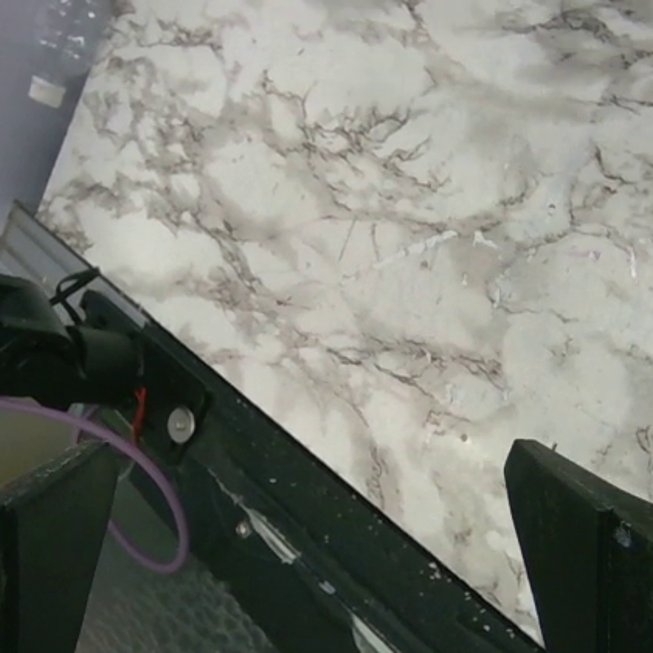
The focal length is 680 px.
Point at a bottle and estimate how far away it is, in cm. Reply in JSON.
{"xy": [78, 31], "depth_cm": 67.0}
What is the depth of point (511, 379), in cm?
38.1
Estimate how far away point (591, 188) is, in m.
0.36
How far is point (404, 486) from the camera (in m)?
0.42
